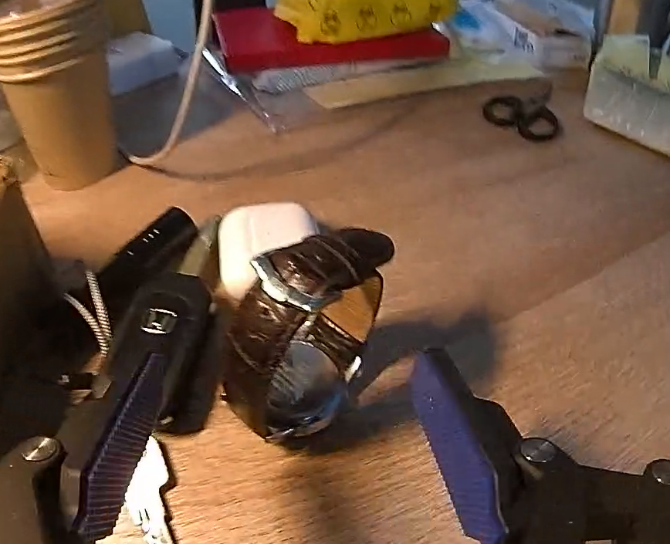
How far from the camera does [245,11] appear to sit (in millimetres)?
363

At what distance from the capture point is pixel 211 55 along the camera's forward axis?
1.209 feet

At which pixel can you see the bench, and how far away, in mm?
(563, 265), 223 mm

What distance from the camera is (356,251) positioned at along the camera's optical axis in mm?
143

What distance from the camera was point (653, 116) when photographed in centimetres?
28.5

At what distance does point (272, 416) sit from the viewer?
0.478 feet

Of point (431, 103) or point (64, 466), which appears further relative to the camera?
point (431, 103)

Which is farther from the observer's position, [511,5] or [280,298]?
[511,5]

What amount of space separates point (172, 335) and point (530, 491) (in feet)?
0.449

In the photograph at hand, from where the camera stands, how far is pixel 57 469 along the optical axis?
69 millimetres

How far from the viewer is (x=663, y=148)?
29.2 centimetres

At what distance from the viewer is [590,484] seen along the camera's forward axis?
73 mm

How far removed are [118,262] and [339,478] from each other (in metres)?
0.127

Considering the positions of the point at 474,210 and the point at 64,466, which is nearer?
the point at 64,466

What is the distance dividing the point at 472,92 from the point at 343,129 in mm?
121

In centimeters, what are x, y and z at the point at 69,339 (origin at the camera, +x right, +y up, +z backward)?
(-10.7, -3.0, -17.1)

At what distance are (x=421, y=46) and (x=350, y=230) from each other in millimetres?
255

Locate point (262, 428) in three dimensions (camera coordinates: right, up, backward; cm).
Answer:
(-2.2, -5.0, -14.4)

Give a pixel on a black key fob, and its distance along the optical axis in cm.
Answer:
(170, 333), 16.9 cm
